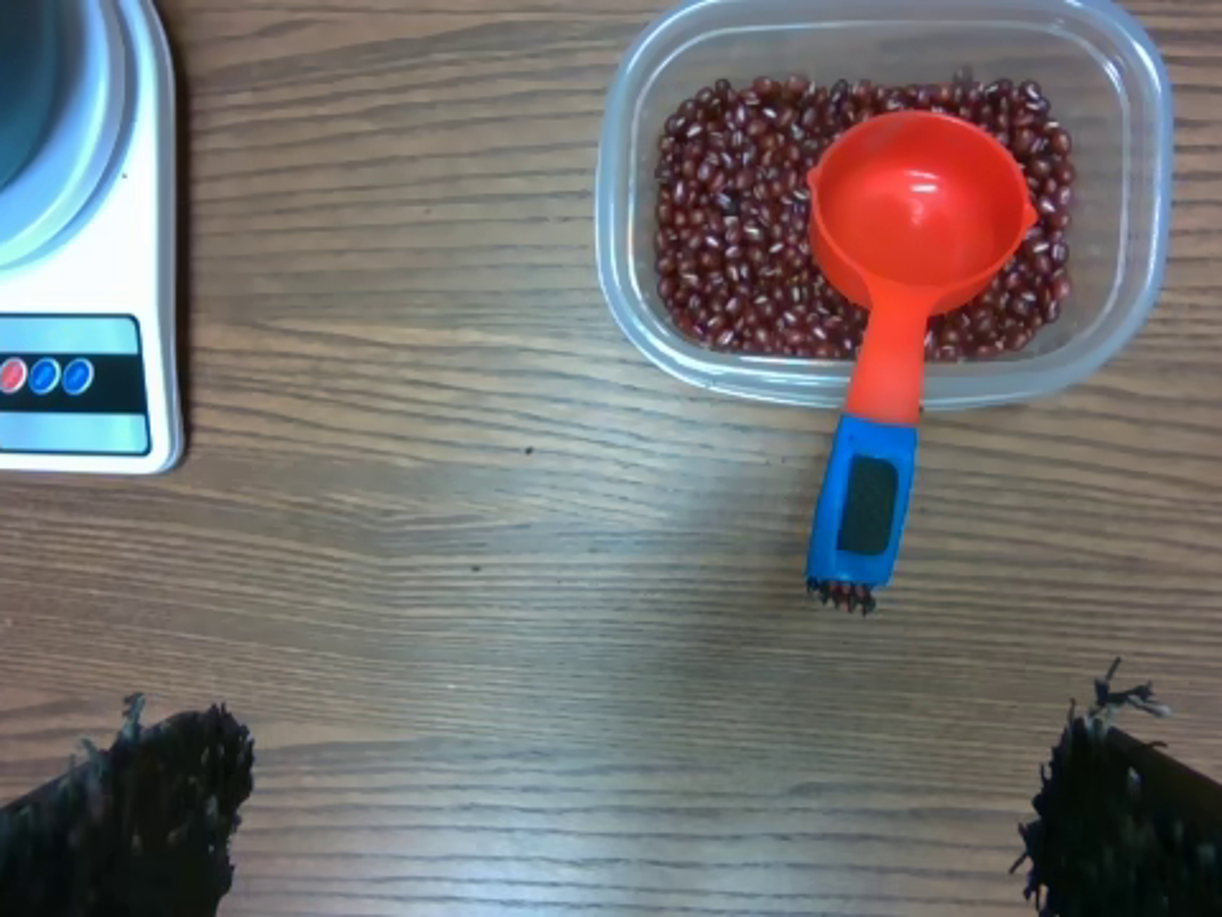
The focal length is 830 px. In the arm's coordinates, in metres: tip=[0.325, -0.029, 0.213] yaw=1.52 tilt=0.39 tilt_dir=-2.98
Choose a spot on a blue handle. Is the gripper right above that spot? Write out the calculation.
Blue handle: at (859, 518)
Spot straight below the gripper: (705, 518)
Error right in the picture ~ 0.043 m
Error up in the picture ~ 0.012 m
Picture right, in the arm's axes = (cos(yaw), sin(yaw)) = (cos(1.52), sin(1.52)) = (0.051, 0.999)
Picture up, in the arm's axes = (-sin(yaw), cos(yaw)) = (-0.999, 0.051)
Move = error right * picture right + error up * picture up = 0.043 * (0.051, 0.999) + 0.012 * (-0.999, 0.051) = (-0.010, 0.044) m
Goal = tip + move = (0.325, -0.029) + (-0.010, 0.044) = (0.315, 0.015) m
Length of the move = sqrt((-0.010)**2 + 0.044**2) = 0.045 m
Lined up (within 0.02 m)? 0.045 >= 0.02, so no
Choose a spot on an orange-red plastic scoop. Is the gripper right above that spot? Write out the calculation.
Orange-red plastic scoop: at (922, 212)
Spot straight below the gripper: (705, 518)
Error right in the picture ~ 0.072 m
Error up in the picture ~ 0.106 m
Picture right, in the arm's axes = (cos(yaw), sin(yaw)) = (cos(1.52), sin(1.52)) = (0.051, 0.999)
Picture up, in the arm's axes = (-sin(yaw), cos(yaw)) = (-0.999, 0.051)
Move = error right * picture right + error up * picture up = 0.072 * (0.051, 0.999) + 0.106 * (-0.999, 0.051) = (-0.102, 0.077) m
Goal = tip + move = (0.325, -0.029) + (-0.102, 0.077) = (0.223, 0.048) m
Length of the move = sqrt((-0.102)**2 + 0.077**2) = 0.128 m
Lined up (within 0.02 m)? 0.128 >= 0.02, so no
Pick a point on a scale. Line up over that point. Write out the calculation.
Scale: at (11, 327)
Spot straight below the gripper: (705, 518)
Error right in the picture ~ -0.270 m
Error up in the picture ~ 0.072 m
Picture right, in the arm's axes = (cos(yaw), sin(yaw)) = (cos(1.52), sin(1.52)) = (0.051, 0.999)
Picture up, in the arm's axes = (-sin(yaw), cos(yaw)) = (-0.999, 0.051)
Move = error right * picture right + error up * picture up = -0.270 * (0.051, 0.999) + 0.072 * (-0.999, 0.051) = (-0.086, -0.266) m
Goal = tip + move = (0.325, -0.029) + (-0.086, -0.266) = (0.239, -0.295) m
Length of the move = sqrt((-0.086)**2 + (-0.266)**2) = 0.280 m
Already lined up (within 0.02 m)? 0.280 >= 0.02, so no
